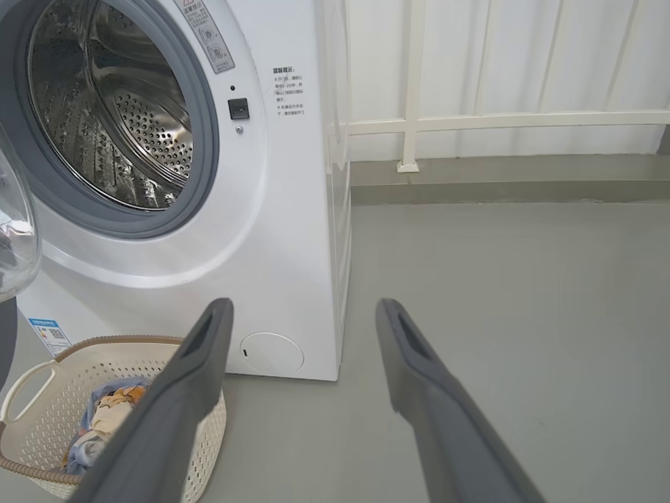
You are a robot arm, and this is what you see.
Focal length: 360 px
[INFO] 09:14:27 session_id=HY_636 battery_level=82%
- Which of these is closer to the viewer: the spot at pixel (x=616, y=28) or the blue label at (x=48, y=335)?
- The blue label at (x=48, y=335) is nearer the lens.
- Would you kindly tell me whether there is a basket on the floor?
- Yes, there is a basket on the floor at the lower left.
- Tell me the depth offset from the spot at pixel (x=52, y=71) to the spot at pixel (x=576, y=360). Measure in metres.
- Roughly 0.141 m.
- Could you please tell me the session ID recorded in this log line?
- The session ID recorded in the log line is HY_636.
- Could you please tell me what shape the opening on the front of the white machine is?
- Round
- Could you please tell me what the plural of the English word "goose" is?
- Geese
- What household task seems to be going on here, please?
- Doing the laundry
